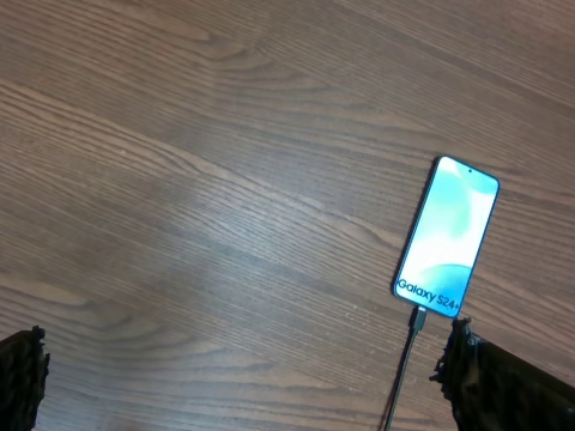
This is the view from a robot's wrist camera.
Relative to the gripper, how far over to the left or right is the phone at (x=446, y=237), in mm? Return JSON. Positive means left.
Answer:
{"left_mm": -219}
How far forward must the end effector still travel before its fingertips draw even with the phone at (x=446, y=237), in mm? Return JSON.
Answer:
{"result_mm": 278}
